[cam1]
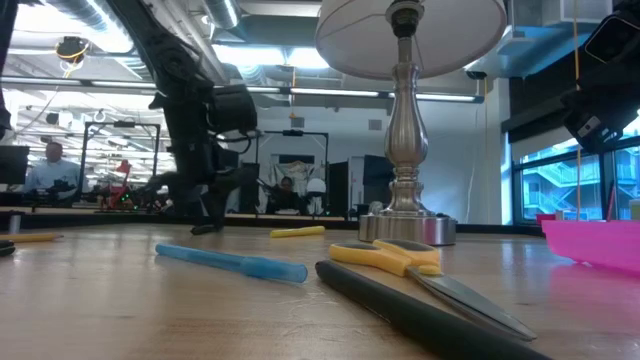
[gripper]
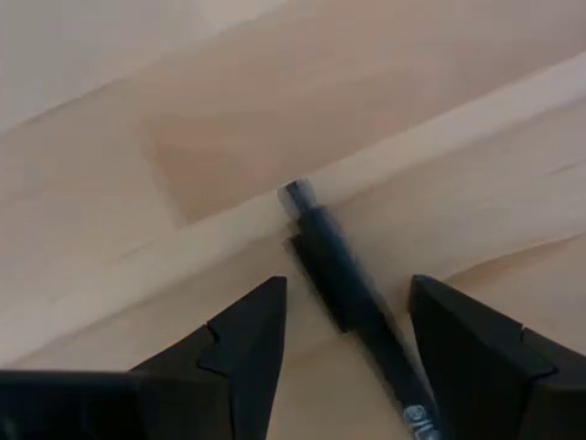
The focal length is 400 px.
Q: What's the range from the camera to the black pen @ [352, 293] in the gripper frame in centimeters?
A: 10
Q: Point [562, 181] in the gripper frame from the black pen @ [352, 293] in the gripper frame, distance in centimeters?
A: 7
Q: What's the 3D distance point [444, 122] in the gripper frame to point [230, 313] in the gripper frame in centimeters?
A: 7
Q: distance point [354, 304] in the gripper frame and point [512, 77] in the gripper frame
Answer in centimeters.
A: 8
